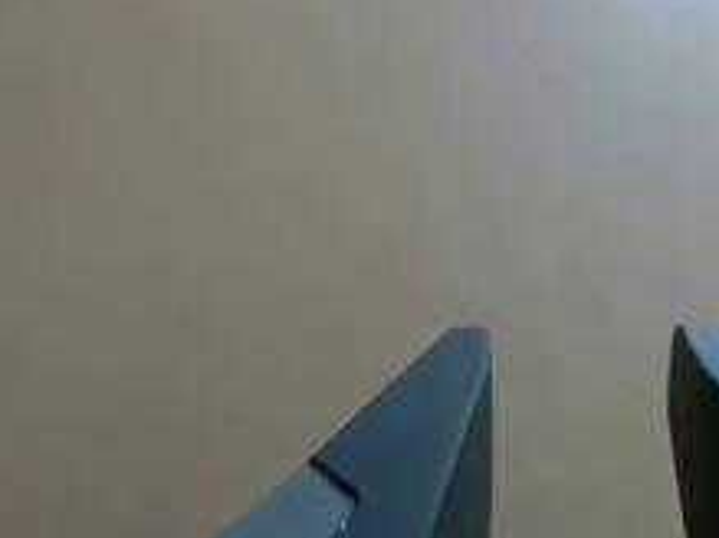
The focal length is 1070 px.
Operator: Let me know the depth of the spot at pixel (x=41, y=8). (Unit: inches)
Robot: Along the camera's viewing axis, the spot at pixel (x=41, y=8) is 8.8 in out.
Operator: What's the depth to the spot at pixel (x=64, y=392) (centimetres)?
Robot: In this image, the depth of the spot at pixel (x=64, y=392) is roughly 16.4 cm.
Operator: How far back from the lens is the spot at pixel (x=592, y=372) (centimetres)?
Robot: The z-distance from the camera to the spot at pixel (x=592, y=372) is 16.7 cm.
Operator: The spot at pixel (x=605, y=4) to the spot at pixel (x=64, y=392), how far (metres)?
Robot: The direct distance between the spot at pixel (x=605, y=4) and the spot at pixel (x=64, y=392) works out to 0.140 m.
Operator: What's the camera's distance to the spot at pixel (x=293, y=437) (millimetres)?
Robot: The estimated depth of the spot at pixel (x=293, y=437) from the camera is 159 mm.
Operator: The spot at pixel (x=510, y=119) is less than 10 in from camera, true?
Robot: Yes.
